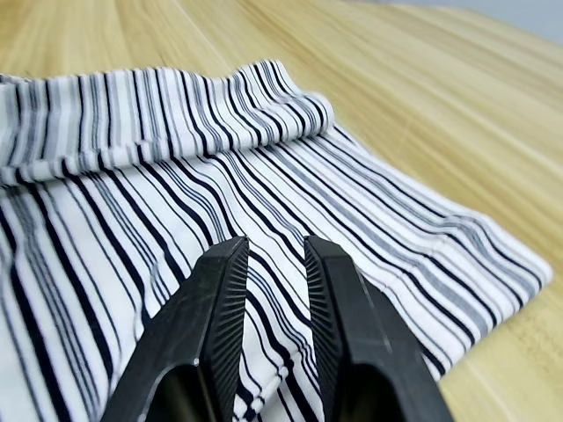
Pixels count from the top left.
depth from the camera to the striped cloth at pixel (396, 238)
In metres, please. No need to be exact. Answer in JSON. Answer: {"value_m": 0.16}
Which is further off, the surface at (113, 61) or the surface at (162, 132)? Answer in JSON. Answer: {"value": "surface at (113, 61)"}
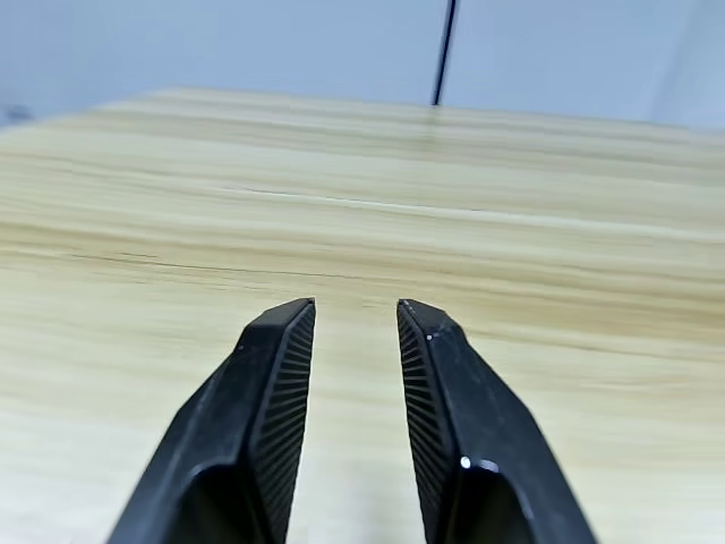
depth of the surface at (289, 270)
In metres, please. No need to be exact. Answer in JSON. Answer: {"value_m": 0.19}
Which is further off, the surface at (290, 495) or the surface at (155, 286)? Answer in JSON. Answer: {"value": "surface at (155, 286)"}
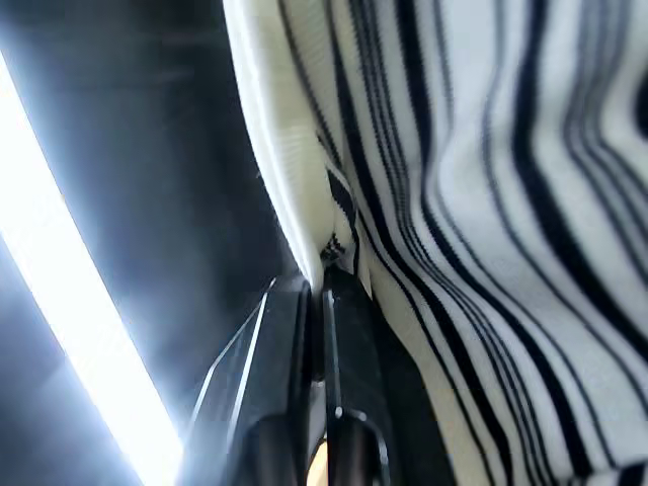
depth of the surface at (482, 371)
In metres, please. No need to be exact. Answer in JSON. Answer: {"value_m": 0.09}
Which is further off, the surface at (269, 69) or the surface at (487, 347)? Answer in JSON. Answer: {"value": "surface at (487, 347)"}
